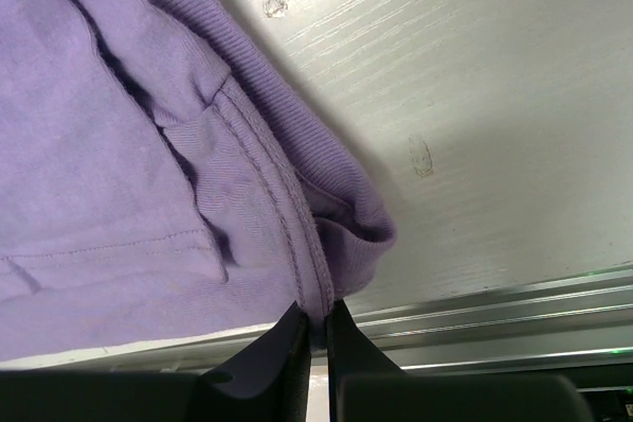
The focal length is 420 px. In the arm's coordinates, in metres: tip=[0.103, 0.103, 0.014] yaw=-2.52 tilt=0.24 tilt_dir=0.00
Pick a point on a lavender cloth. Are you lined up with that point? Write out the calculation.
Lavender cloth: at (180, 201)
Where the gripper would land: (321, 299)
Offset right in the picture ~ -0.043 m
Offset up in the picture ~ 0.039 m
Picture right, in the arm's axes = (cos(yaw), sin(yaw)) = (cos(-2.52), sin(-2.52)) = (-0.813, -0.582)
Picture up, in the arm's axes = (-sin(yaw), cos(yaw)) = (0.582, -0.813)
Move = offset right * picture right + offset up * picture up = -0.043 * (-0.813, -0.582) + 0.039 * (0.582, -0.813) = (0.058, -0.007) m
New position = tip + move = (0.103, 0.103) + (0.058, -0.007) = (0.161, 0.096) m
Length of the move = sqrt(0.058**2 + (-0.007)**2) = 0.058 m
Lined up (within 0.02 m)? 0.058 >= 0.02, so no
